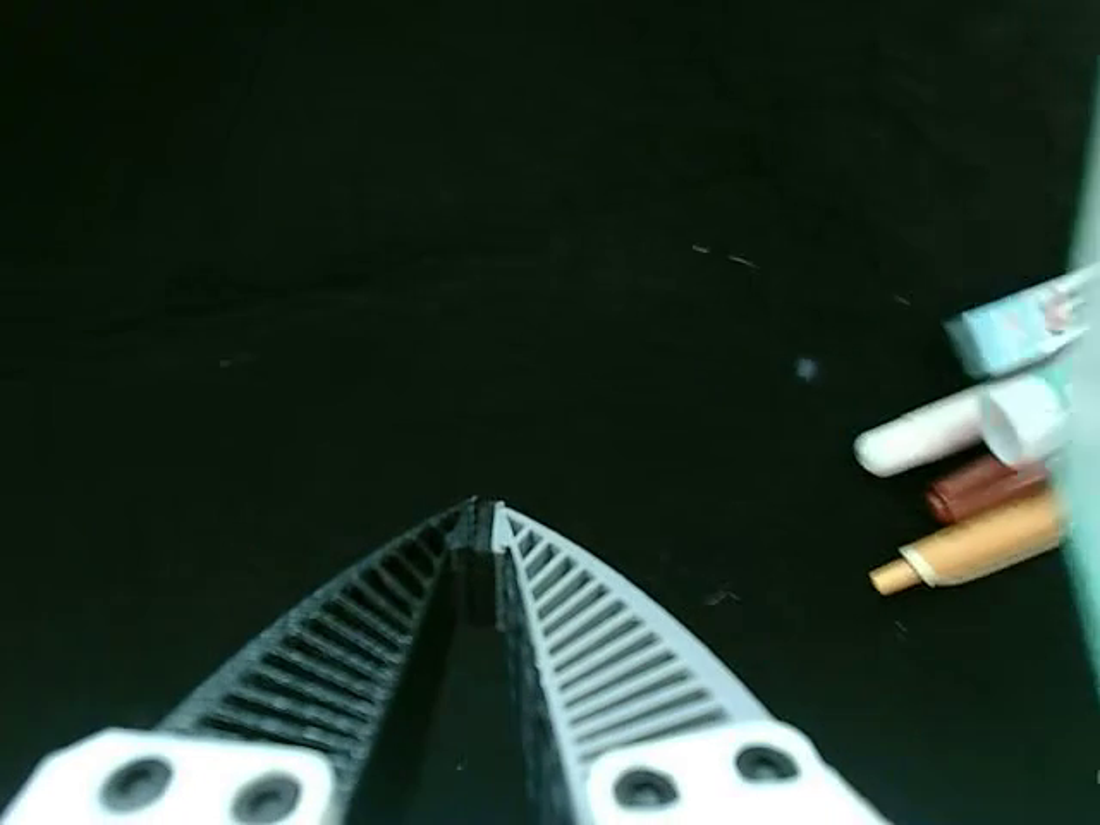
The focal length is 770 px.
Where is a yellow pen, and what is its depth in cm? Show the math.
Position in the image: (973, 542)
Endpoints: (957, 524), (979, 579)
Apparent span = sqrt((979 - 957)^2 + (579 - 524)^2) = 59 px
Physical span: about 1.5 cm
Distance = focal length * physical span / apparent span = 770 * 1.5 / 59 = 19.6 cm
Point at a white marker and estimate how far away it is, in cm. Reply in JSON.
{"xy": [937, 432], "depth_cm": 20.9}
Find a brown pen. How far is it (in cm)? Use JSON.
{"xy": [987, 488], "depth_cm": 20.5}
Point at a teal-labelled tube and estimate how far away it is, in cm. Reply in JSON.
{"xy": [1020, 322], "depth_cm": 20.7}
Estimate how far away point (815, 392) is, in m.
0.22
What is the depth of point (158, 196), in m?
0.28
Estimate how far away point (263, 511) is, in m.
0.26
